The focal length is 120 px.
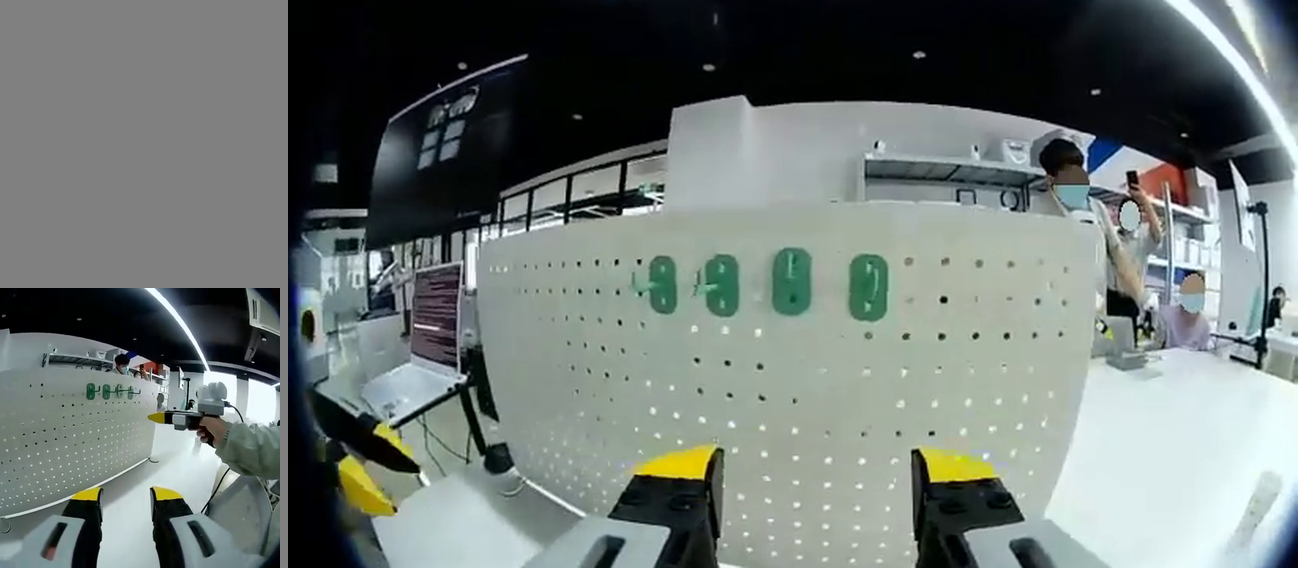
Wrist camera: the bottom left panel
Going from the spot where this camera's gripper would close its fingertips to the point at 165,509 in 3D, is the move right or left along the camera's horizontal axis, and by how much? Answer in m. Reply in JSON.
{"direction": "right", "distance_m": 0.037}

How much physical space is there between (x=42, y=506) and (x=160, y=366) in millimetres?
5497

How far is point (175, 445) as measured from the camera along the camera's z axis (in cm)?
82.8

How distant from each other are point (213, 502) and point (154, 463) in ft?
1.107

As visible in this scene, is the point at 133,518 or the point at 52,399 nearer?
the point at 52,399

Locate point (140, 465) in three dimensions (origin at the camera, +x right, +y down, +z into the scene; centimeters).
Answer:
(0.4, 17.3, 55.4)

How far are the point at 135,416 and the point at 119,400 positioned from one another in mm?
100

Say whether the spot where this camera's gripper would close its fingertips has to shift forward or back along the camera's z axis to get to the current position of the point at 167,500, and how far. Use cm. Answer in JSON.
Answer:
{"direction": "back", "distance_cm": 4.3}

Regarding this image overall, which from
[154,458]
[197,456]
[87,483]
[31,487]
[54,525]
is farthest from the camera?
[197,456]

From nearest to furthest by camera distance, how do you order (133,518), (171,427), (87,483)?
(133,518), (87,483), (171,427)

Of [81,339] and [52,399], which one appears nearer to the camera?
[52,399]

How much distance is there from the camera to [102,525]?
9.22 inches

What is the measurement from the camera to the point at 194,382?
5.400 meters

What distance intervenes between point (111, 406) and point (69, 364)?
272.5 cm

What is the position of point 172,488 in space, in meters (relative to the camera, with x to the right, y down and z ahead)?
(0.126, 0.221, 0.410)

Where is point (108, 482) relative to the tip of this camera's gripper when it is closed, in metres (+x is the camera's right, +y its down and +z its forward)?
(-0.096, 0.146, 0.292)

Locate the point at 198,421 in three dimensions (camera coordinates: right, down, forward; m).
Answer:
(0.132, -0.014, 0.258)

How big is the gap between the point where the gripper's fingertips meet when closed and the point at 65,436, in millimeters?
217

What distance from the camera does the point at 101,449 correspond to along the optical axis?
1.195 ft

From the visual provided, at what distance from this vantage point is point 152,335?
283.3 centimetres

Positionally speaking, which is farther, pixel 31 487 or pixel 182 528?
pixel 31 487

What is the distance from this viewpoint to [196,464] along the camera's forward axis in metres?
0.590

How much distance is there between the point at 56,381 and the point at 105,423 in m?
0.187

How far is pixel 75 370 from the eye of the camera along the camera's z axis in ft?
0.790

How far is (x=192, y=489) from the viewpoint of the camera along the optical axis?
402mm

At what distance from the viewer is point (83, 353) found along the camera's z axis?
2397mm

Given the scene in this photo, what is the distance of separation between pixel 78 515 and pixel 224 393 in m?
0.308
